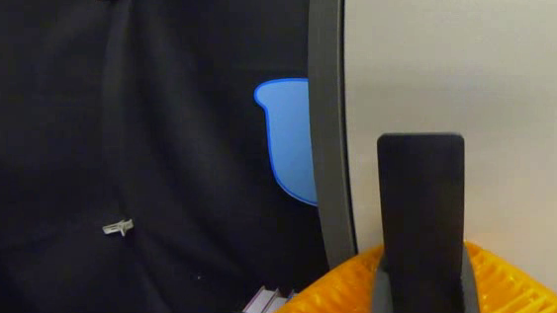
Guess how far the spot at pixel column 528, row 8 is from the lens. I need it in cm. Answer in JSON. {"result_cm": 9.5}
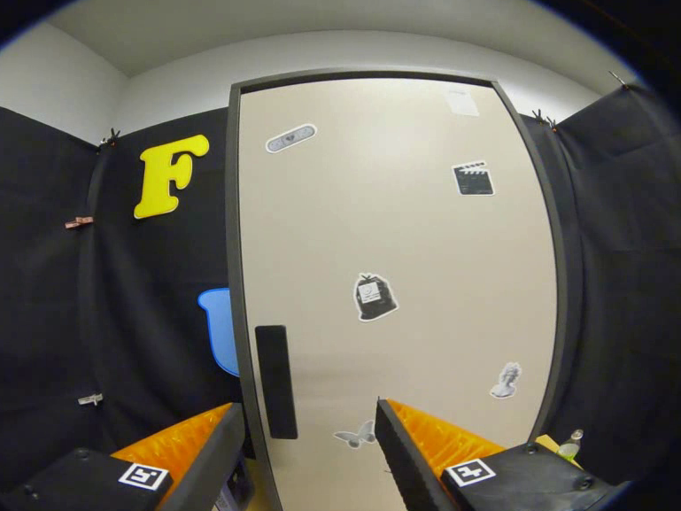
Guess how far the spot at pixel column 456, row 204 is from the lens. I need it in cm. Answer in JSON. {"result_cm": 27.6}
